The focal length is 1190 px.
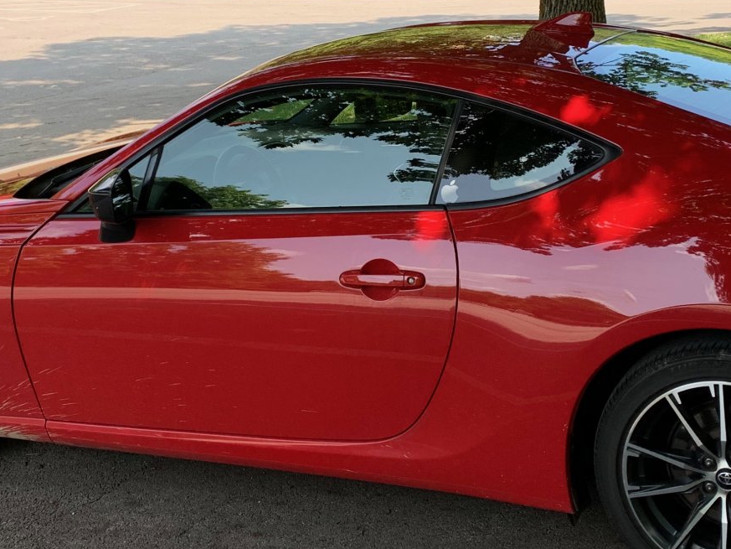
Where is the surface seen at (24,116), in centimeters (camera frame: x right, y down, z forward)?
(-331, -154, 1154)

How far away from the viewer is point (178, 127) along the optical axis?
12.3 feet

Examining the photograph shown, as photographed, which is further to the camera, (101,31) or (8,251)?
(101,31)

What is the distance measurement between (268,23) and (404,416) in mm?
16951

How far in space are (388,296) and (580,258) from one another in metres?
0.55

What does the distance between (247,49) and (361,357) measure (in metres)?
13.2

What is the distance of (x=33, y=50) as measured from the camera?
56.3 feet

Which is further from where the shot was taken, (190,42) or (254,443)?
(190,42)

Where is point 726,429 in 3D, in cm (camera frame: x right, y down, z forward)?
(95, 40, 317)

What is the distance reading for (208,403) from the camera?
12.2ft

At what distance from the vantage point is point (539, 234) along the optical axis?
127 inches

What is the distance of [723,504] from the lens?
325 centimetres

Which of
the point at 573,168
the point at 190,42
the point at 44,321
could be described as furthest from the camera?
the point at 190,42

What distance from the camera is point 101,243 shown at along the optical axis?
3.77 meters

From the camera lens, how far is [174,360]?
3723mm

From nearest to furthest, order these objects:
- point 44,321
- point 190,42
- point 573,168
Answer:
point 573,168, point 44,321, point 190,42

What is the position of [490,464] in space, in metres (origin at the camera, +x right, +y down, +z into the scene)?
(0.35, 0.53, 3.42)

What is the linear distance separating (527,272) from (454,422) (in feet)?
1.66

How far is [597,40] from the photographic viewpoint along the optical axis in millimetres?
3938

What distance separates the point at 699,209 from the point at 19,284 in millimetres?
2158

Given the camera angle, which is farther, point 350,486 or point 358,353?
point 350,486

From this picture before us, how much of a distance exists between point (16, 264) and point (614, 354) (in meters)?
1.96

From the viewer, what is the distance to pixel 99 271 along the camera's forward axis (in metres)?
3.76
